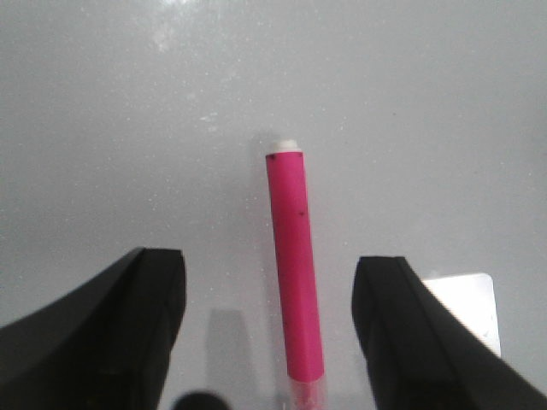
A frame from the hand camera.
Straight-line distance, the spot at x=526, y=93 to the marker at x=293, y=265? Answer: approximately 12.5 cm
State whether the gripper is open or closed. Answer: Open, with its fingers apart
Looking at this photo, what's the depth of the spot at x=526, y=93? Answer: approximately 18.2 cm
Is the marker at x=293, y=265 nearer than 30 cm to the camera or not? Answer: yes
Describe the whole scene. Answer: A slim pink stick with a pale tip lies on a plain grey surface. Two dark, blurry gripper fingers reach in from the bottom, one on each side of it. Part of a white object with rounded corners shows behind the right finger.
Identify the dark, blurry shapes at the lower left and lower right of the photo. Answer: They are the fingers of the gripper.
